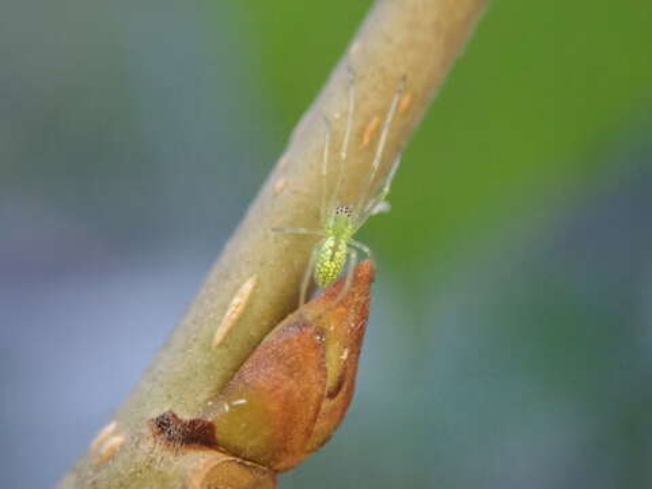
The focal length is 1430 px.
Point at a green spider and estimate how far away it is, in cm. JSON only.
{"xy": [348, 212], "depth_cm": 6.4}
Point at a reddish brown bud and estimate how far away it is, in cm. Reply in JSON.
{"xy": [298, 381], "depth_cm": 5.2}
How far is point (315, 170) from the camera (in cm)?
5.8
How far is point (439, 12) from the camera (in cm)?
6.2
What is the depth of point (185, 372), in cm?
5.4
